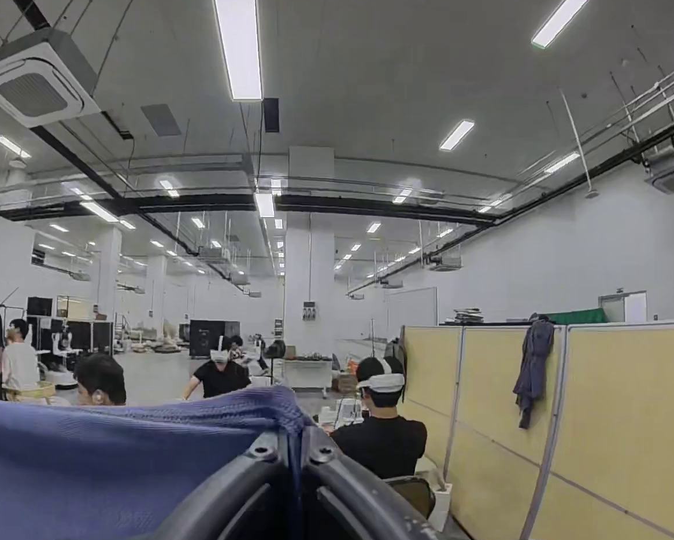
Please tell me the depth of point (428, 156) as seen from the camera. ~729 centimetres
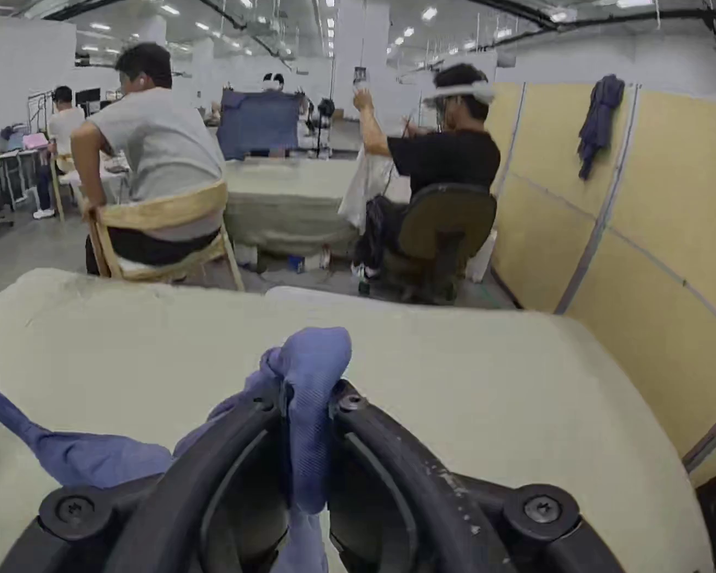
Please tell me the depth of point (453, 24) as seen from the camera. ~522 centimetres
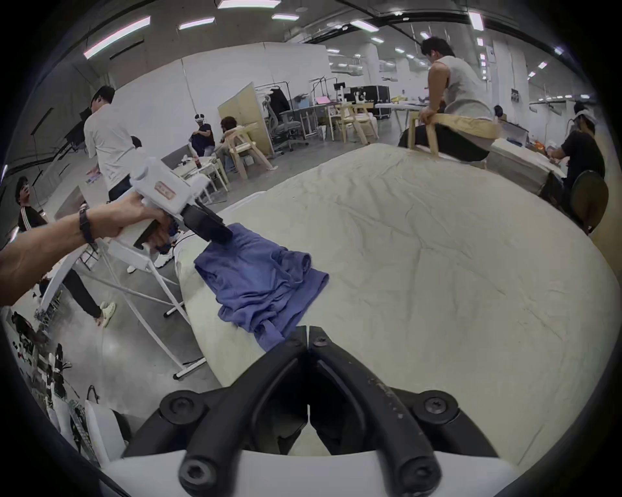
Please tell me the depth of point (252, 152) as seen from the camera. ~233 centimetres
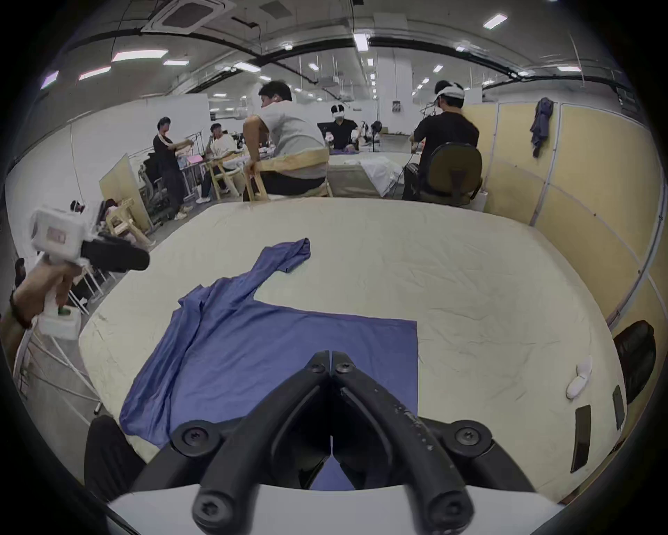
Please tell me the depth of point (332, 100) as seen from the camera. ~525 centimetres
